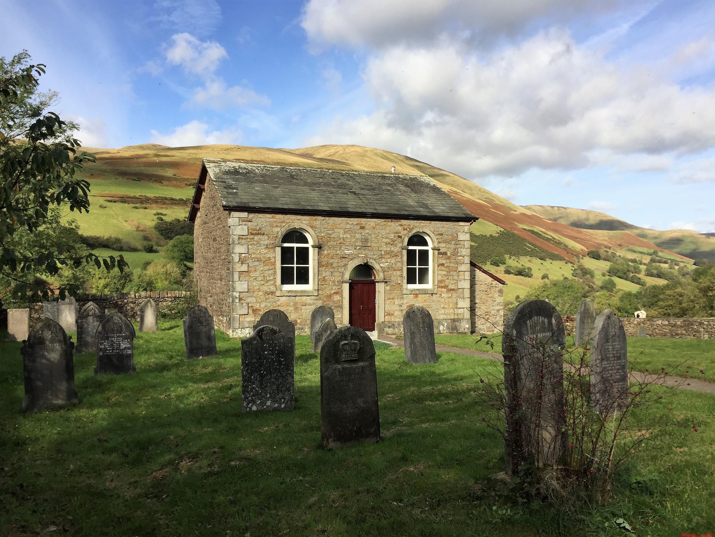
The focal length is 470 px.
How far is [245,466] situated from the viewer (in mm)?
5637

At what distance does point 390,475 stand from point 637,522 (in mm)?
2315

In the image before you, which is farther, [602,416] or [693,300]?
[693,300]

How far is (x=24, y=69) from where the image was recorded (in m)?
4.66

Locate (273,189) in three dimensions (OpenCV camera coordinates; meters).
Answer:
(-3.28, -3.09, 18.45)

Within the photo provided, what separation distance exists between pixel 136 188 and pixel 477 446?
60555 millimetres

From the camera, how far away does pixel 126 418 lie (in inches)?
309

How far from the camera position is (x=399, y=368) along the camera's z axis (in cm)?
1112

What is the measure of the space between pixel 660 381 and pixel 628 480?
274 inches

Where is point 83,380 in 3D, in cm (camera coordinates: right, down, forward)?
(-580, 237, 995)

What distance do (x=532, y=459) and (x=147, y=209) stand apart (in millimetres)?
53907

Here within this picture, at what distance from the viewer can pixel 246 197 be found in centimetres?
1730

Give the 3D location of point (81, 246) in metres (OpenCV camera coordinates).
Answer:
(-10.66, -0.84, 18.16)

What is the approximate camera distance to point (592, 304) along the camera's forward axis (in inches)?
629

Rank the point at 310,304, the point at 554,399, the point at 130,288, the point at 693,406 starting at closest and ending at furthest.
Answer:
the point at 554,399, the point at 693,406, the point at 310,304, the point at 130,288

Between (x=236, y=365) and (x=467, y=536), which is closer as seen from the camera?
(x=467, y=536)

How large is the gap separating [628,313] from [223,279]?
3580 cm

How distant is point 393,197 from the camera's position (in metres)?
20.2

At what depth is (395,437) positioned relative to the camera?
20.6ft

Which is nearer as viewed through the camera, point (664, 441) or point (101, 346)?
point (664, 441)

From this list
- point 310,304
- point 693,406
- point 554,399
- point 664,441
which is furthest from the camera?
point 310,304

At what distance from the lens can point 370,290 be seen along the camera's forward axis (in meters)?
18.9

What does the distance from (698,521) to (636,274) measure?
281ft
